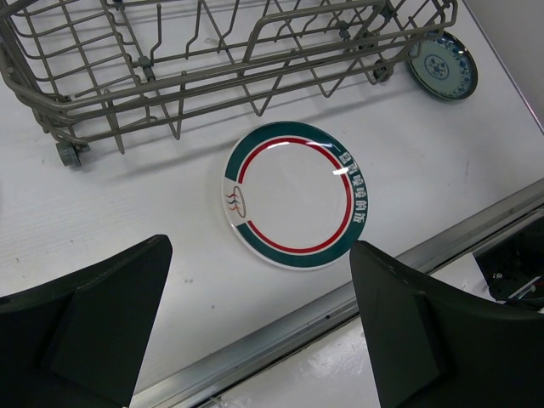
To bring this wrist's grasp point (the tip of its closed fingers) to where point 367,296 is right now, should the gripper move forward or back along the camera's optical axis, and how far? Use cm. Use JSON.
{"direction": "back", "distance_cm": 2.7}

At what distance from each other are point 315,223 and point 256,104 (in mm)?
186

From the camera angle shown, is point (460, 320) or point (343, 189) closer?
point (460, 320)

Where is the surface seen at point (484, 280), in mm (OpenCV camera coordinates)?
(315, 109, 489)

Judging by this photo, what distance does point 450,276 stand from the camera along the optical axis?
47.3 centimetres

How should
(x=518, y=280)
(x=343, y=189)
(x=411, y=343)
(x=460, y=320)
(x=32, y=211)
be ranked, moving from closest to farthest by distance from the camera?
(x=460, y=320)
(x=411, y=343)
(x=32, y=211)
(x=343, y=189)
(x=518, y=280)

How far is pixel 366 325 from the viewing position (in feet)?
0.405

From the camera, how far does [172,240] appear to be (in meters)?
0.387

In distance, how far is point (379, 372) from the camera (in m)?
0.109

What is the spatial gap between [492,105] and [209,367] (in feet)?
2.150

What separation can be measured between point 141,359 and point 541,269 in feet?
1.936

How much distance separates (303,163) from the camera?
455mm

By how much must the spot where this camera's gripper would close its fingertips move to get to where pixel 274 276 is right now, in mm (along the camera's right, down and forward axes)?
(9, 68, 259)

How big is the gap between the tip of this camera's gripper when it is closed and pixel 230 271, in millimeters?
258

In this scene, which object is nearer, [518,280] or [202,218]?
[202,218]

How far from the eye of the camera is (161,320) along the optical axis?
0.360 m

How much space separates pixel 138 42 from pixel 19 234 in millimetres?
274

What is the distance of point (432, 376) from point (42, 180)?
16.33 inches

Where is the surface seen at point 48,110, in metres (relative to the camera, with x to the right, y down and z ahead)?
(-0.173, -0.075, 0.257)

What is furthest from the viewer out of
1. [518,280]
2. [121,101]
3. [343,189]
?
[518,280]

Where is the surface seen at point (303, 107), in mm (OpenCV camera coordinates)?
(46, -147, 492)

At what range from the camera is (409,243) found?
47.9cm

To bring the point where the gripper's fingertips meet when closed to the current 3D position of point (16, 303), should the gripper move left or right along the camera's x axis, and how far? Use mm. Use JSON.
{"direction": "left", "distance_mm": 50}

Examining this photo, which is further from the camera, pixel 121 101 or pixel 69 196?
pixel 121 101

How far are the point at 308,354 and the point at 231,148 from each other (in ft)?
0.892

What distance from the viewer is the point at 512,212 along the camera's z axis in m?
0.558

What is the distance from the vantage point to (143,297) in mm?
121
